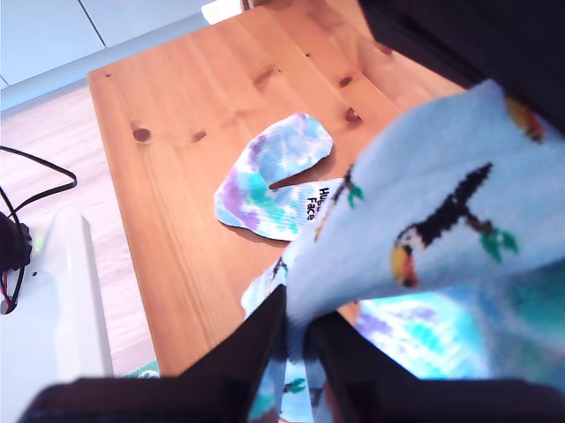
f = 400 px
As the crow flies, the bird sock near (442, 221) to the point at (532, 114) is 2.7 cm.
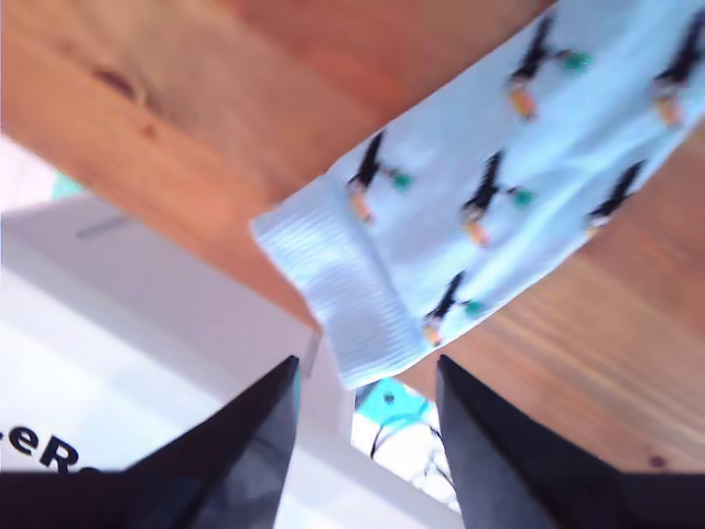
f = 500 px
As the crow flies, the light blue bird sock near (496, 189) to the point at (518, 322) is 6.0 cm.
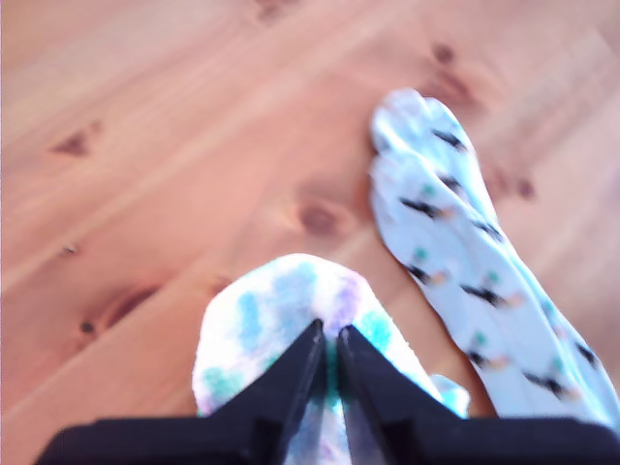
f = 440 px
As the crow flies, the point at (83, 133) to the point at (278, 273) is 16.8 cm.
